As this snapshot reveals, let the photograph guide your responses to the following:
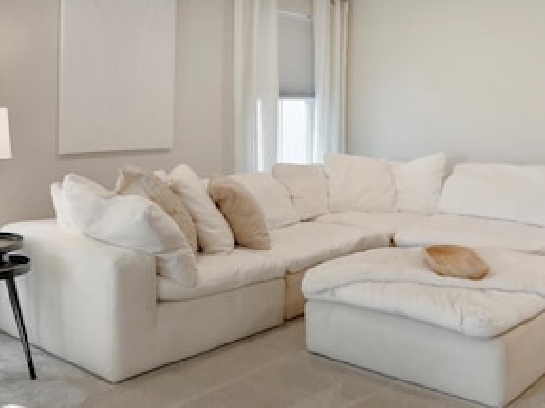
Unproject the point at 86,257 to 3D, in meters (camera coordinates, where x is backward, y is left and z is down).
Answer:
(-3.49, 0.90, 0.24)

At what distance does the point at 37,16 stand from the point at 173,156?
1.46 meters

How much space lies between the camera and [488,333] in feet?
9.46

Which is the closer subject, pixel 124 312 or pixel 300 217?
pixel 124 312

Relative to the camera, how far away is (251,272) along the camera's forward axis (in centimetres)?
387

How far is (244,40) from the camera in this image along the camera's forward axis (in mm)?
5578

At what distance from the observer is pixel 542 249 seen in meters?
4.22

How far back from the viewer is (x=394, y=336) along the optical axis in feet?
10.7

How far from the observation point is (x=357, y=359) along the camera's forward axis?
3.42 metres

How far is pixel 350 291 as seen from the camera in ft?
11.2

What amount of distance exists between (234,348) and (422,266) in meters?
1.10

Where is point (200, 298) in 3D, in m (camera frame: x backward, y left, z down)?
(-3.64, 0.36, 0.47)

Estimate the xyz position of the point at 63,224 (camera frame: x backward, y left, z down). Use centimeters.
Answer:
(-397, 115, 10)

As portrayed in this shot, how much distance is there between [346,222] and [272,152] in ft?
3.60

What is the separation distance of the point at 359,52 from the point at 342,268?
11.8ft

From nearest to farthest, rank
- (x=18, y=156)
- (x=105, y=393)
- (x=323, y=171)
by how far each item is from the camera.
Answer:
(x=105, y=393), (x=18, y=156), (x=323, y=171)

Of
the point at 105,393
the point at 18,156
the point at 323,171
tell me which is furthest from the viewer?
the point at 323,171

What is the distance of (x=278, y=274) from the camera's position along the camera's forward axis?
13.3 ft

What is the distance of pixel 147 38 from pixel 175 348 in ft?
8.03

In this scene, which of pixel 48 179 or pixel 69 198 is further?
pixel 48 179

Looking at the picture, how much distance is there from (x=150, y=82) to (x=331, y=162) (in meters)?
1.65

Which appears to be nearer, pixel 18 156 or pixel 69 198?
pixel 69 198

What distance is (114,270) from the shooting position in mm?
3322
